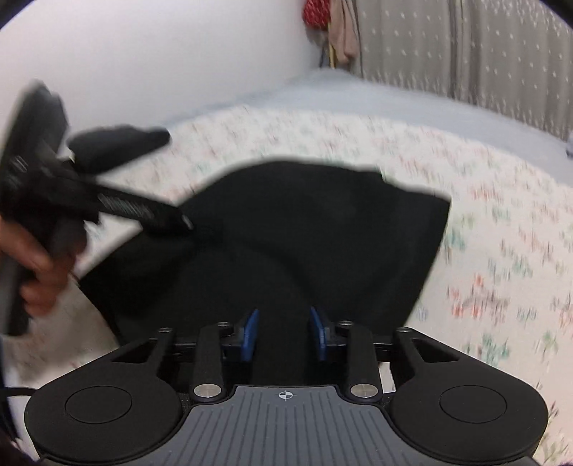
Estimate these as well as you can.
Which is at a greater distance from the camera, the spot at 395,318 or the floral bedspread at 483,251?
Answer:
the floral bedspread at 483,251
